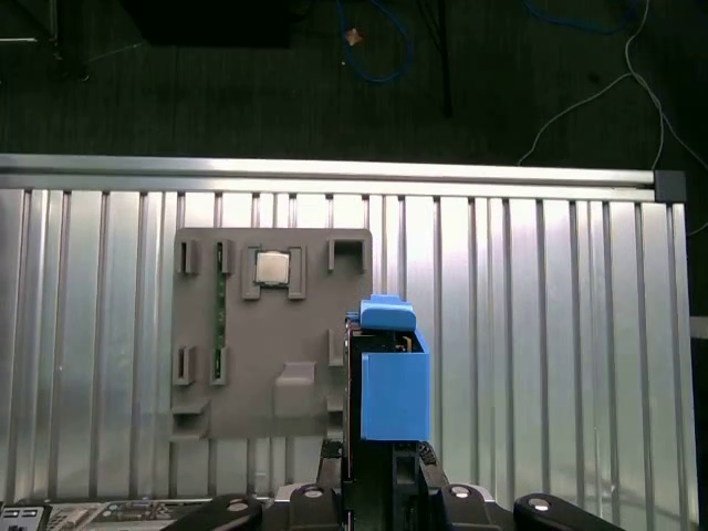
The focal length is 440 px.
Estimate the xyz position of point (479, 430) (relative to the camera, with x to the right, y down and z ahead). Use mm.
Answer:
(136, 174, 472)

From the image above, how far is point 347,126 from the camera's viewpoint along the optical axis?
4.249ft

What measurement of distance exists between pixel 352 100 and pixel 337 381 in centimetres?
105.0

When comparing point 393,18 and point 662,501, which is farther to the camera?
point 393,18

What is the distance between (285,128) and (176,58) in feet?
1.263

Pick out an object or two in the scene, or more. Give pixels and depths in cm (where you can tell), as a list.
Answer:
- processor chip (273, 269): 44.5 cm
- grey fixture plate (271, 420)

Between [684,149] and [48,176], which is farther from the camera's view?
[684,149]

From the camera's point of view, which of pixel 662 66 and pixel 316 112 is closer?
pixel 316 112

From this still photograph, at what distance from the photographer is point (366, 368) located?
125mm

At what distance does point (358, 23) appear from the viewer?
1.318 meters

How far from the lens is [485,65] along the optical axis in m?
1.344

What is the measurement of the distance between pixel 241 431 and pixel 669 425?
1.549ft

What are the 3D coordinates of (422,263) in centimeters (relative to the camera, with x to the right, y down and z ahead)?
(7.4, -0.7, 47.9)

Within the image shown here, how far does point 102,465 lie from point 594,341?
0.542 metres

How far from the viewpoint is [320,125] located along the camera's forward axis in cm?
128.9

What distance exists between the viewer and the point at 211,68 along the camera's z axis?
1280 millimetres

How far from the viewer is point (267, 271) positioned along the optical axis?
44.5 centimetres

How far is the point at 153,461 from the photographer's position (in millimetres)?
445
